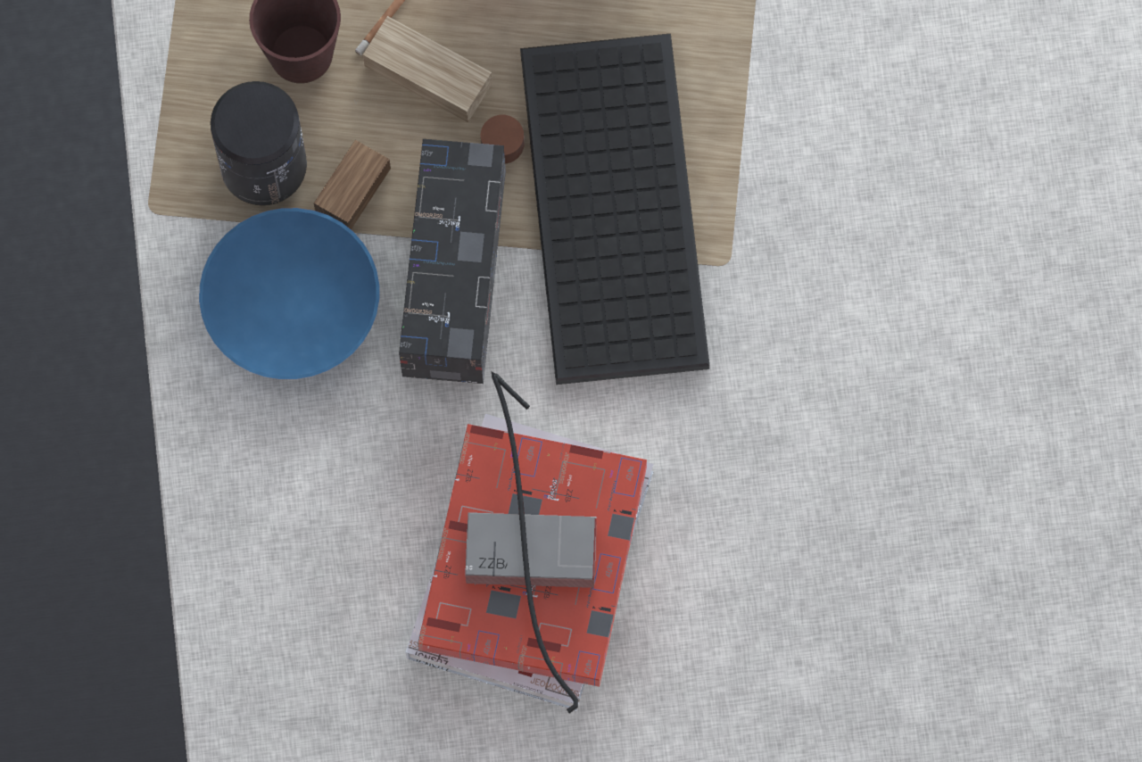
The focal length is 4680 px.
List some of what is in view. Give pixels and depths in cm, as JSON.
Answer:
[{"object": "can", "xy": [259, 143], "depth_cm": 388.2}]

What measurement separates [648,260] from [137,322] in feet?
3.260

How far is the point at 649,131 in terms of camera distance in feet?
13.071

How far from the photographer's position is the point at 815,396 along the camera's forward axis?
154.64 inches

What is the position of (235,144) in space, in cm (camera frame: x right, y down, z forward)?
(-27.8, -19.6, 388.2)

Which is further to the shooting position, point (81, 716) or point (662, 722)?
point (81, 716)

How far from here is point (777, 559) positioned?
3.886 meters

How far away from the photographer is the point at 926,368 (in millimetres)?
3934

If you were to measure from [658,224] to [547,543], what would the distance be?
31.4 centimetres

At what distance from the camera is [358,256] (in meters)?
3.945

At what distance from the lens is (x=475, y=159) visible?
3.923 m

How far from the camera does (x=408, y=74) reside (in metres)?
3.988

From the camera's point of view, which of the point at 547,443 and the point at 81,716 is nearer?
the point at 547,443

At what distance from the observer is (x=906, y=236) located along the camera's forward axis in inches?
156.28

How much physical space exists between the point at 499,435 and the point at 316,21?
41.2 cm

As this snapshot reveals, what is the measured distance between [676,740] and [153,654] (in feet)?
3.252

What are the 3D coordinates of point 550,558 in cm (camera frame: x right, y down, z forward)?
(-1.7, 14.4, 381.2)
